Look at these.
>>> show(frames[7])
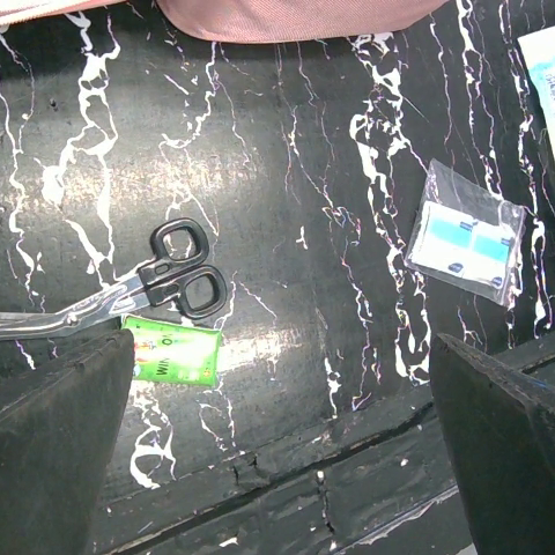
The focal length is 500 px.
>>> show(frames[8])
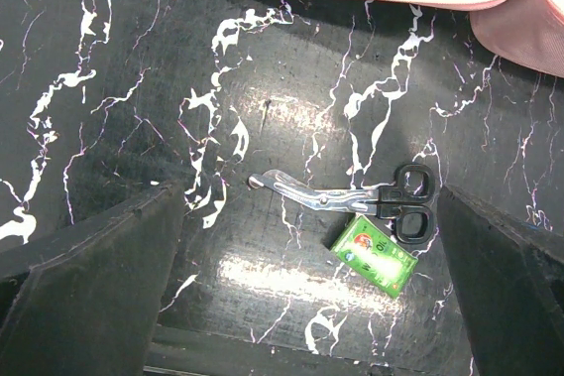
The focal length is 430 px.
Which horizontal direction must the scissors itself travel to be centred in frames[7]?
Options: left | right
right

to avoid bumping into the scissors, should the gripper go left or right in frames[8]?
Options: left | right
left

